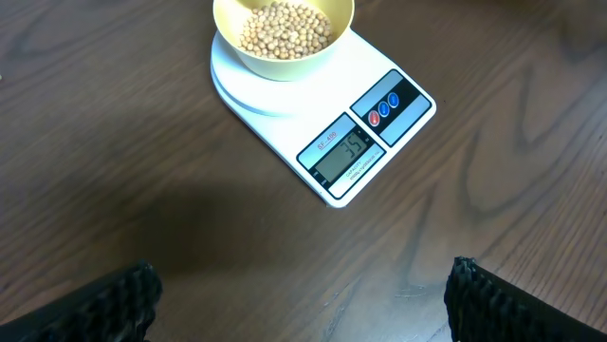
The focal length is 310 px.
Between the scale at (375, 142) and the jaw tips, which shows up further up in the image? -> The scale at (375, 142).
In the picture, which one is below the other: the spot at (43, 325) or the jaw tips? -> The spot at (43, 325).
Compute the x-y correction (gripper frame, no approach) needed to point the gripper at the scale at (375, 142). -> Right 6.5 centimetres / down 3.1 centimetres.
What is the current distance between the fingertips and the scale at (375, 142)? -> 21.3 centimetres.
